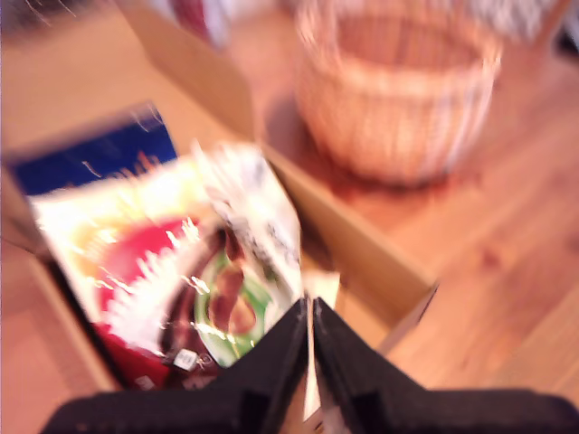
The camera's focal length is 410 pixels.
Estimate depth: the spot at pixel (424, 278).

28.4 centimetres

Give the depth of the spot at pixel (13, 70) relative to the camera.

41.7 centimetres

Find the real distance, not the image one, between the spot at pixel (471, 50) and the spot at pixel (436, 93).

12.0 centimetres

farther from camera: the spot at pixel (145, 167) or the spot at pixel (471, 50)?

the spot at pixel (471, 50)

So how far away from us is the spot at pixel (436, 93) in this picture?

34.3 centimetres

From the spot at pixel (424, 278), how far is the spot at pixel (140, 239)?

19.9 centimetres

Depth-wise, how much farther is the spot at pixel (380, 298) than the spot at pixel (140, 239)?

5.7 centimetres

